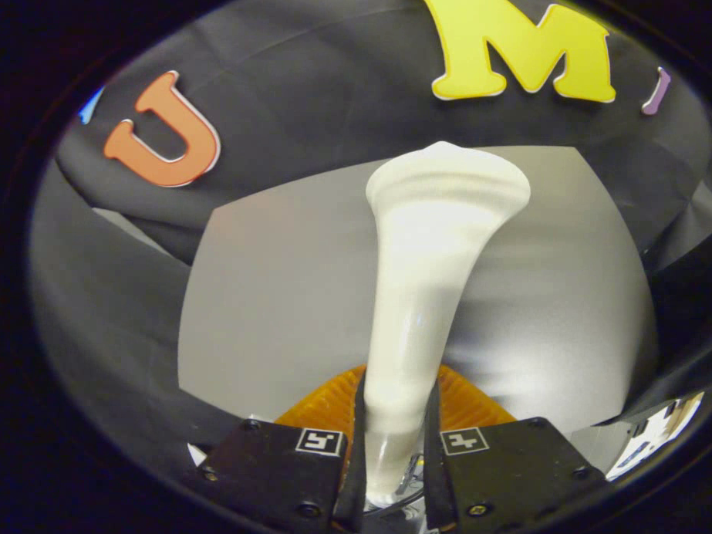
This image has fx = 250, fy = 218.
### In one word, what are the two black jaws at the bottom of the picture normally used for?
Gripping

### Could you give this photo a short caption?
Gripper holding a glossy off-white object

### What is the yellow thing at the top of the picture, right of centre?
A letter M

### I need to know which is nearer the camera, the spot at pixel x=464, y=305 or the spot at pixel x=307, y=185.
spot at pixel x=464, y=305

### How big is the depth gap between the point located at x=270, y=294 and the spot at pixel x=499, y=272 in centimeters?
5.1

